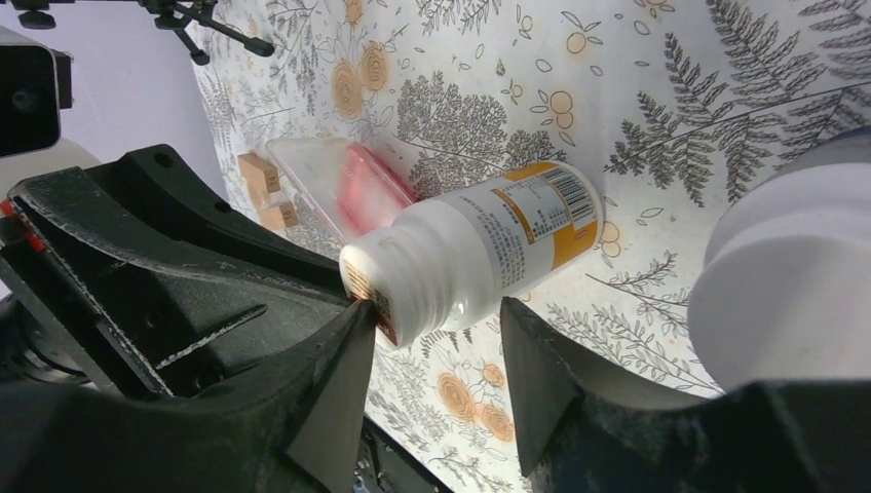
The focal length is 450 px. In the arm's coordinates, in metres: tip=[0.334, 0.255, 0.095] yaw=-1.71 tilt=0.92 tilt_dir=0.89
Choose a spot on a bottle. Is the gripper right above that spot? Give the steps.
Bottle: pixel (472, 245)
Spot straight below the gripper: (437, 306)
Gap right in the image ≈ 0.000 m
Gap up in the image ≈ 0.018 m
Image right, in the arm's axes = (cos(yaw), sin(yaw)) = (cos(-1.71), sin(-1.71)) = (-0.139, -0.990)
Image up, in the arm's axes = (-sin(yaw), cos(yaw)) = (0.990, -0.139)
Move = gap right × image right + gap up × image up = 0.000 × (-0.139, -0.990) + 0.018 × (0.990, -0.139) = (0.018, -0.003) m
Target = tip + move = (0.334, 0.255) + (0.018, -0.003) = (0.352, 0.252) m
Distance to move = √(0.018² + (-0.003)²) = 0.018 m
Lined up (within 0.02 m)? 0.018 < 0.02, so yes
